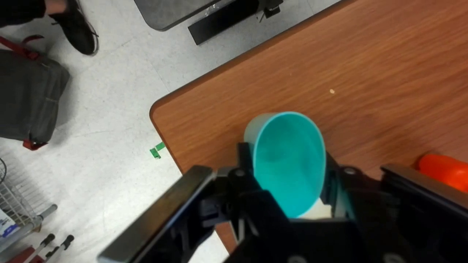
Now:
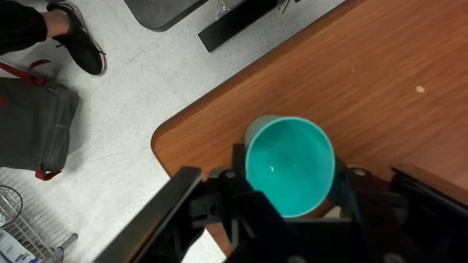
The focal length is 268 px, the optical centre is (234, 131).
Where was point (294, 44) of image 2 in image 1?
[254, 53]
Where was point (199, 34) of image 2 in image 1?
[188, 27]
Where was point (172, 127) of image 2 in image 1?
[167, 101]
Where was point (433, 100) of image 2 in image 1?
[340, 98]
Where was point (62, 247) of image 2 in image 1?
[42, 216]
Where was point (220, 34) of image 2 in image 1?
[208, 29]
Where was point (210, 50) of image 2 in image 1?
[197, 43]
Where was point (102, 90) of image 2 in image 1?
[92, 69]
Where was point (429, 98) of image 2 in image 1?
[337, 97]
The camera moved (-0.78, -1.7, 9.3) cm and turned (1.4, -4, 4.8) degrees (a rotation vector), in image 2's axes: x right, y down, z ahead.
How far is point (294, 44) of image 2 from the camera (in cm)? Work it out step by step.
In image 1: (254, 53)
Lens distortion: small
Without the rotation = (254, 53) rotated by (-1.4, 4, -4.8) degrees = (266, 57)
Disparity in x = 266 - 294 = -28 px
Pixels from centre = 266 - 234 = 32 px
Depth = (focal length · move right - pixels from centre · move ahead) / disparity = (268 · (-0.78) - 32 · 9.3) / (-28) = (-209.04 - 297.6) / (-28) = -506.64 / (-28) = 18.1 cm
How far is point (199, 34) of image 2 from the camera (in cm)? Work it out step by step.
In image 1: (188, 27)
Lens distortion: small
Without the rotation = (188, 27) rotated by (-1.4, 4, -4.8) degrees = (199, 39)
Disparity in y = 39 - 34 = 5 px, too small to triangulate
Estimated depth ≈ 88.1 cm
